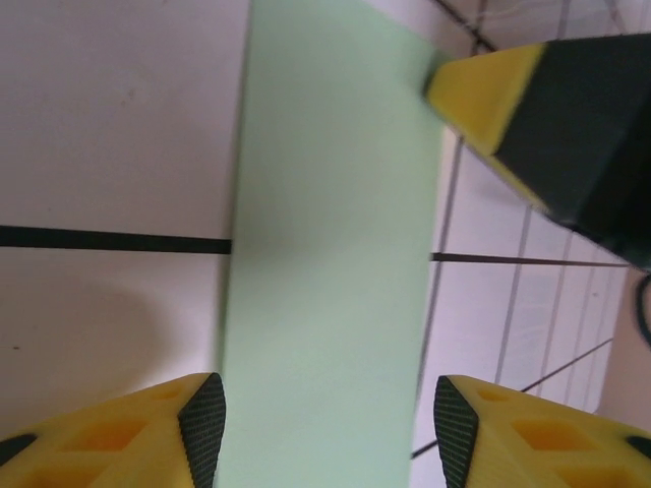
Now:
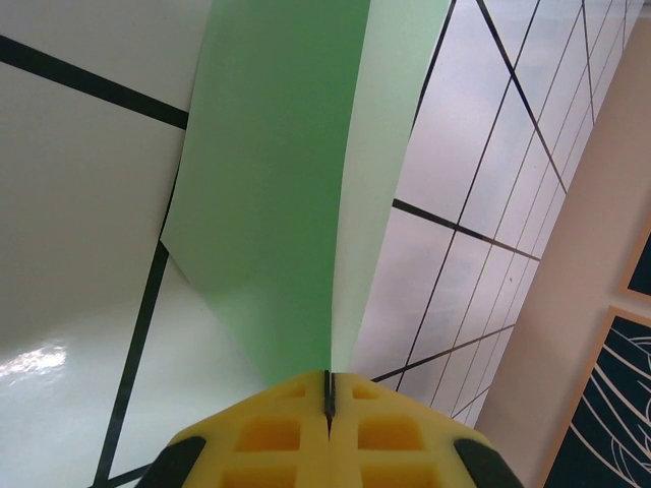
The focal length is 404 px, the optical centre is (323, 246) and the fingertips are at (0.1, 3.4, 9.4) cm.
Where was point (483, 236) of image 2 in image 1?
[551, 260]
